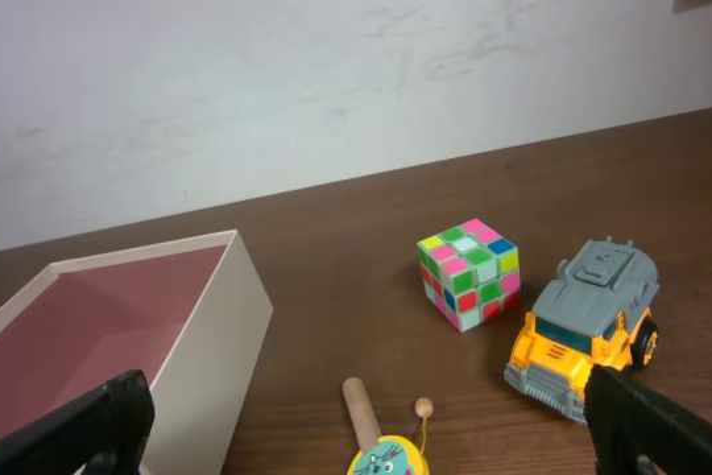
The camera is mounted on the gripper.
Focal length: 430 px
- Quick check: the multicoloured puzzle cube wider than 10cm?
a: Yes
b: No
- b: No
- If you measured from the camera, would the yellow toy truck or the multicoloured puzzle cube be closer?
a: the multicoloured puzzle cube
b: the yellow toy truck
- b: the yellow toy truck
